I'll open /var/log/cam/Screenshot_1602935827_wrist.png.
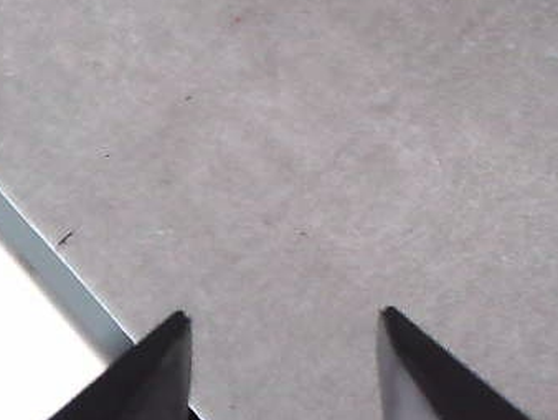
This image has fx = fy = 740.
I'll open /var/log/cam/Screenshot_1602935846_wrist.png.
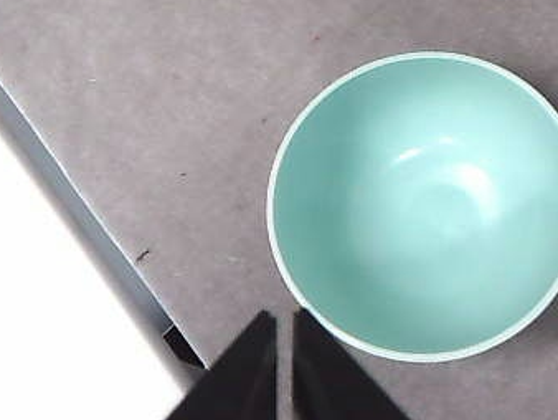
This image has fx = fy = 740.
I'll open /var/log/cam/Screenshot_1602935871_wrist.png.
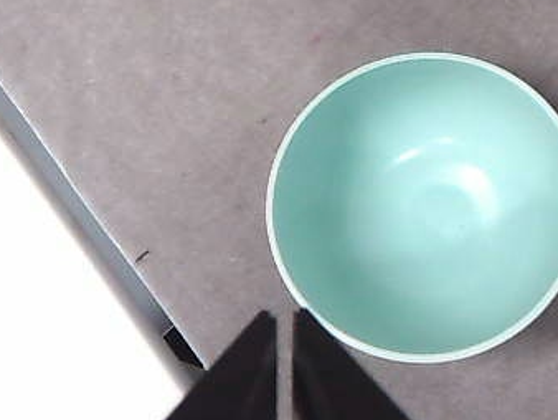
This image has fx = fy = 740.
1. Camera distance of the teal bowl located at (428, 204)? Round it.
Approx. 0.33 metres
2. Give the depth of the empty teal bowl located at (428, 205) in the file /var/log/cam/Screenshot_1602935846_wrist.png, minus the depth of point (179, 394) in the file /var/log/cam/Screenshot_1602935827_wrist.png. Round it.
0.22 metres
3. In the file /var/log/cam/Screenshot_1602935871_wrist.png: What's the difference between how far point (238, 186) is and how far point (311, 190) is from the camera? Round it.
Approx. 0.05 metres
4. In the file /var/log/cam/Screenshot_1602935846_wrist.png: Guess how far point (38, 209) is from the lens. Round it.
Approx. 0.39 metres
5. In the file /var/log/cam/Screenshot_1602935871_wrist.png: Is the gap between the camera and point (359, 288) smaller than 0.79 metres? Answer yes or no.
Yes
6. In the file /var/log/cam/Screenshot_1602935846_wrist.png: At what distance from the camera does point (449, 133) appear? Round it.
Approx. 0.32 metres
